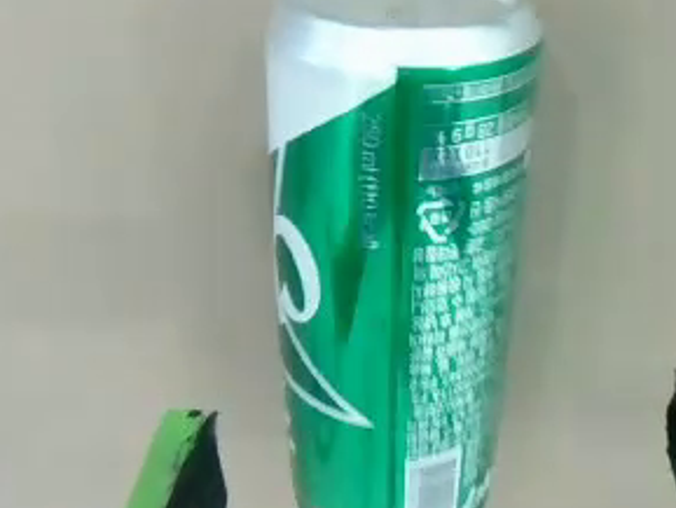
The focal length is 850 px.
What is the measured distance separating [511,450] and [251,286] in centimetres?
9.4

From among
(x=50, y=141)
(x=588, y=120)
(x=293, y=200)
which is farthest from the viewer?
(x=50, y=141)

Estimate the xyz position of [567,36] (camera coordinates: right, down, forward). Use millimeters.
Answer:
(52, -49, 181)

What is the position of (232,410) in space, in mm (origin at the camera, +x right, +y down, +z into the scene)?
(-33, 48, 252)

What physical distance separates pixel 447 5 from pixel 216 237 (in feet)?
0.320

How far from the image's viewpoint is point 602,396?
0.233 meters

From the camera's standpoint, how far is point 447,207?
0.494ft

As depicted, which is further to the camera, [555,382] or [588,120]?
[555,382]

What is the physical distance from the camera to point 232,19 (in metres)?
0.190

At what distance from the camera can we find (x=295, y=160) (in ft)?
0.510

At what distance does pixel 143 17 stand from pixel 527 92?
0.096 meters

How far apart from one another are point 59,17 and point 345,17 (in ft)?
0.291

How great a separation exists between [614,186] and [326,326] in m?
0.082

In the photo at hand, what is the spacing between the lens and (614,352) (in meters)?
0.224

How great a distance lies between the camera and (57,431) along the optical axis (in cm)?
26.9

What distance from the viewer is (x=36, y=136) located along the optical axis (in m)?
0.213

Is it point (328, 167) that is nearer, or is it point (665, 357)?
point (328, 167)

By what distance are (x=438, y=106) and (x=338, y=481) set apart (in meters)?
0.095

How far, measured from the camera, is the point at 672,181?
7.70 inches

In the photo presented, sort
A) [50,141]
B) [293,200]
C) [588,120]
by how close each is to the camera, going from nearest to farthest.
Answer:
[293,200] < [588,120] < [50,141]

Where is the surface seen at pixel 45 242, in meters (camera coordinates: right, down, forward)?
(-0.083, -0.002, 0.229)

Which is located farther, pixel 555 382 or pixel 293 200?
pixel 555 382

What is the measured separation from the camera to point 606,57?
0.182 m
